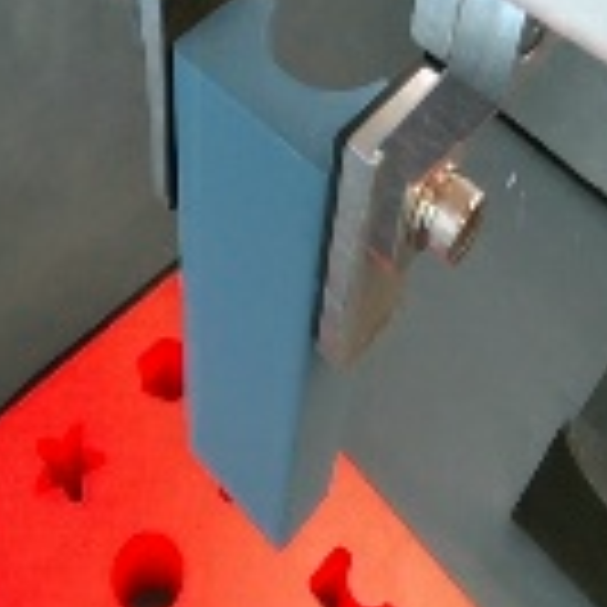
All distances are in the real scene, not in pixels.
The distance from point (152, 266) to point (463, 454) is 23 cm.
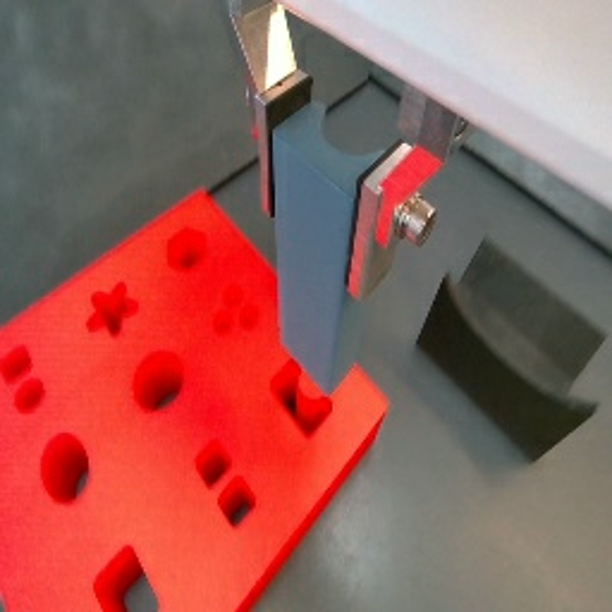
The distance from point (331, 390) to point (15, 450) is 21 cm.
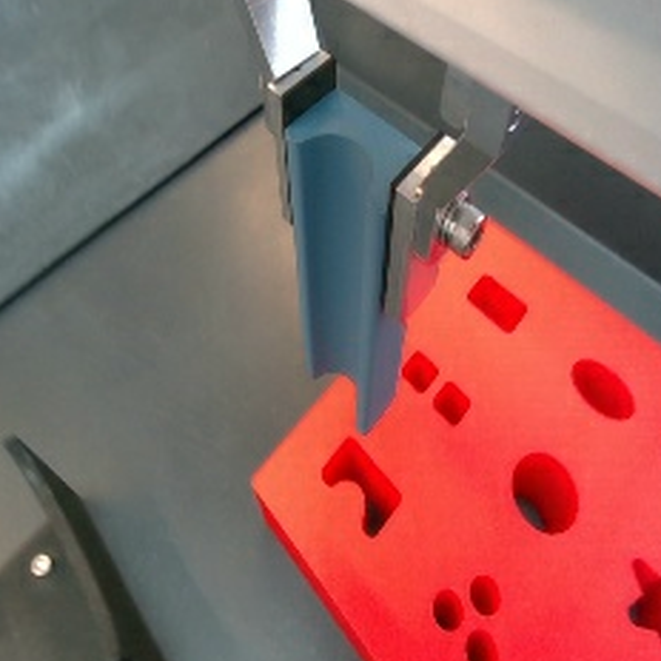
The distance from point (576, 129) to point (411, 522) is 20 cm.
